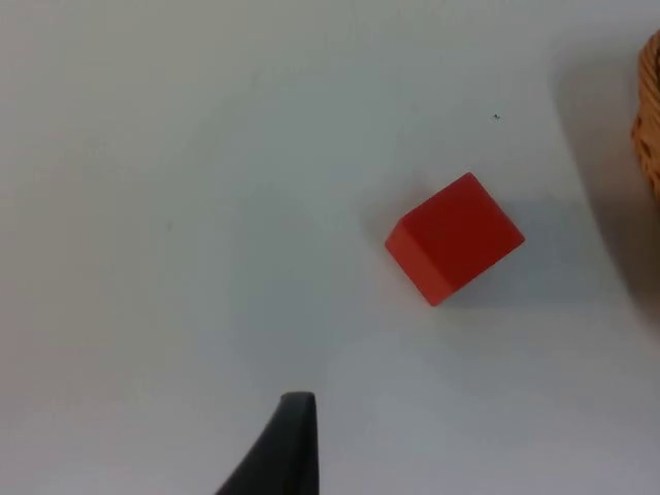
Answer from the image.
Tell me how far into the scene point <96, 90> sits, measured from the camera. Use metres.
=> 0.386 m
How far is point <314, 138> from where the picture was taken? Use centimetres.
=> 39.1 cm
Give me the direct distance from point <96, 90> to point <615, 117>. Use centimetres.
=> 32.8 cm
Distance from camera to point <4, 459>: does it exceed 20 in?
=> no
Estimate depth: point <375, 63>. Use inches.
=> 16.1 in
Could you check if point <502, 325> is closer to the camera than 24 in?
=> yes
